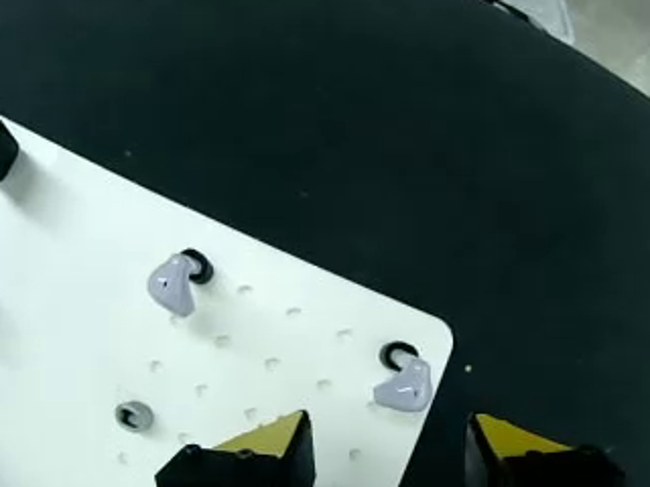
sensor-to-spot at (x=210, y=183) distance (m)	0.175
more distant: the spot at (x=230, y=224) or the spot at (x=210, y=380)	spot at (x=230, y=224)
closer to camera (the spot at (x=133, y=384) vs the spot at (x=577, y=317))	spot at (x=133, y=384)
depth of the spot at (x=313, y=366) (m)	0.151
